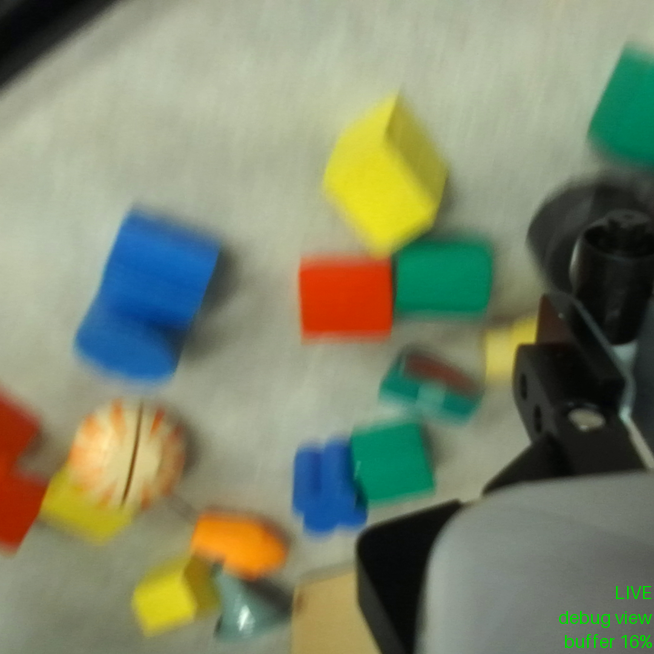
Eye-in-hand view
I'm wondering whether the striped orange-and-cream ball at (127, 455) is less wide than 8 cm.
yes

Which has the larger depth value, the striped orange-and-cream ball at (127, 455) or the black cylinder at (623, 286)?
the striped orange-and-cream ball

